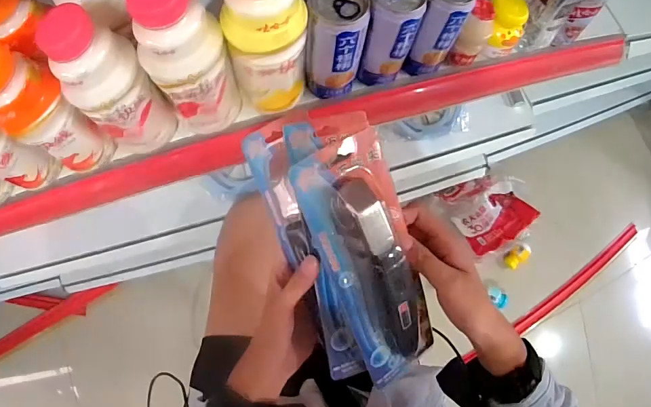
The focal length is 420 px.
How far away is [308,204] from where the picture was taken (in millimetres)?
280

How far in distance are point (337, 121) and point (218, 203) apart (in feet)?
1.474

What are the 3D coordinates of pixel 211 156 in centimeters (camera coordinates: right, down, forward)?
(-13.9, -5.7, 49.5)

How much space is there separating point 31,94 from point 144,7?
11.4cm

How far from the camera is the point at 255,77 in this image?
33.3cm

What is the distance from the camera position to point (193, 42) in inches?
10.22

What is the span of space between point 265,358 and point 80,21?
0.972 ft

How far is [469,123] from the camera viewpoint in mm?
781

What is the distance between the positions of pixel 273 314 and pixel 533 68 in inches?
17.75

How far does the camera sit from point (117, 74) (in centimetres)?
26.6

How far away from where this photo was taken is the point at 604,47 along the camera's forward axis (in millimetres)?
484

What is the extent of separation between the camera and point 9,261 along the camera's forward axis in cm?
65.7

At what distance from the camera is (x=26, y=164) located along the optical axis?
1.083 ft

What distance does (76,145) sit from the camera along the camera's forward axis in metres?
0.324

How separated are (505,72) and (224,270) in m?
0.473

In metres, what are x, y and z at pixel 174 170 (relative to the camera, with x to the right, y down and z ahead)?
(-0.181, -0.039, 0.480)

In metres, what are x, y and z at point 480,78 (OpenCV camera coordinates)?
(0.197, -0.151, 0.480)
